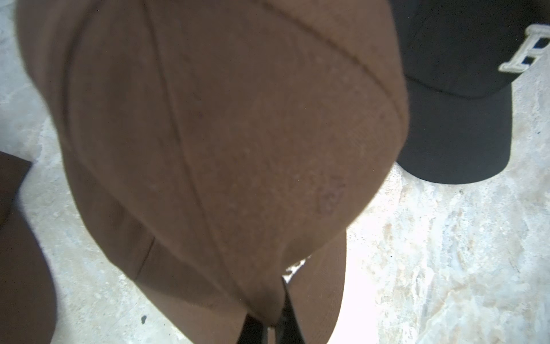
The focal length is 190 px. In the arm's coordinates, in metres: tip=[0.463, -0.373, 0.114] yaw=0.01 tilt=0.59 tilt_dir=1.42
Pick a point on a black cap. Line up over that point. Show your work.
Black cap: at (459, 38)
Where the gripper would land: (261, 241)
Offset right in the picture: about 0.165 m
Offset up in the picture: about 0.164 m
Picture right, in the arm's axes = (cos(yaw), sin(yaw)) = (cos(0.01), sin(0.01)) = (1.000, 0.010)
Picture up, in the arm's axes = (-sin(yaw), cos(yaw)) = (-0.010, 1.000)
Move = offset right * picture right + offset up * picture up = 0.165 * (1.000, 0.010) + 0.164 * (-0.010, 1.000) = (0.163, 0.166) m
New position = tip + move = (0.463, -0.373) + (0.163, 0.166) = (0.626, -0.207) m
Distance to move = sqrt(0.163^2 + 0.166^2) = 0.233 m
Lined up before moving (within 0.02 m)? 0.233 >= 0.02, so no
